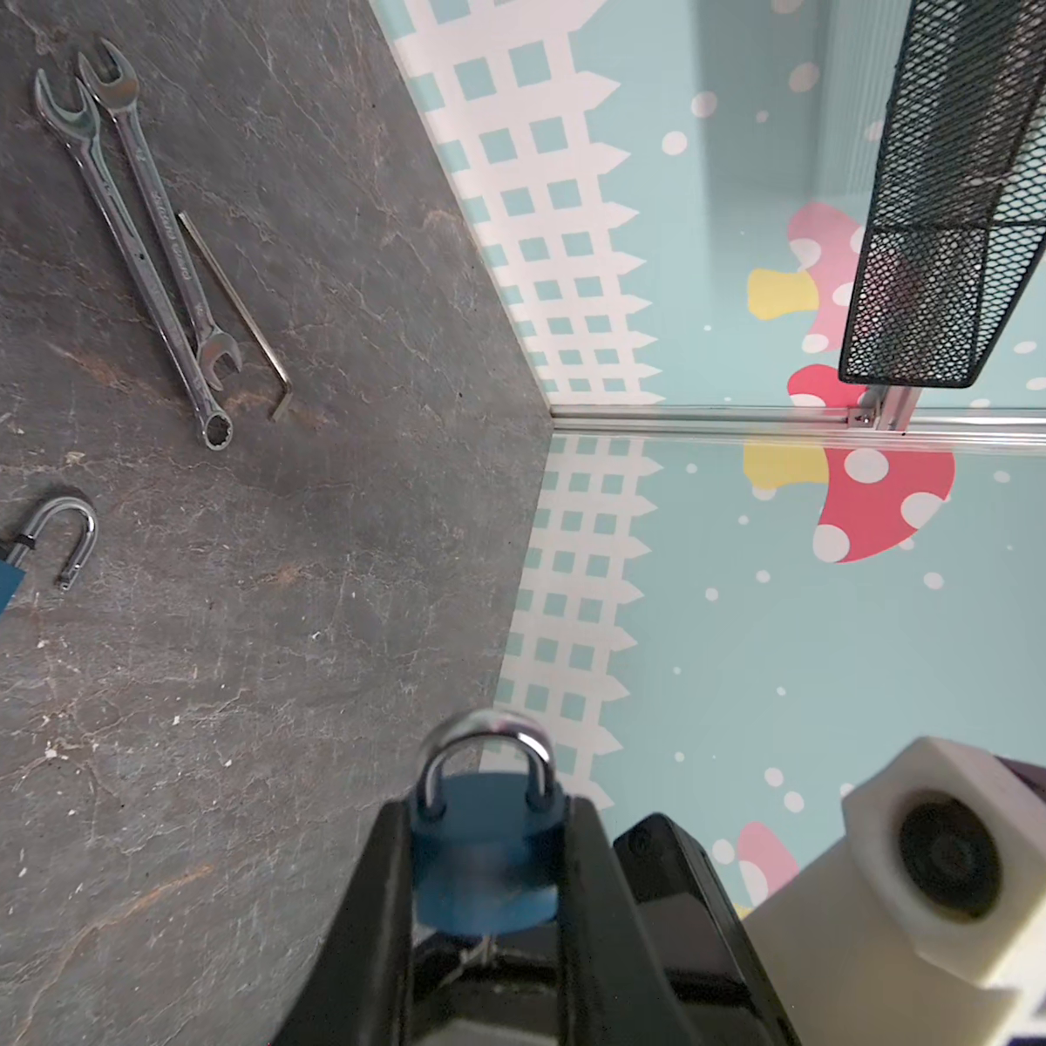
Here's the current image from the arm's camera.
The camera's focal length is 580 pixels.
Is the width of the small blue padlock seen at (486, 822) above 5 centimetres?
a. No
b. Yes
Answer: a. No
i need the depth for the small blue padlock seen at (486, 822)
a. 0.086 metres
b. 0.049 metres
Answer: a. 0.086 metres
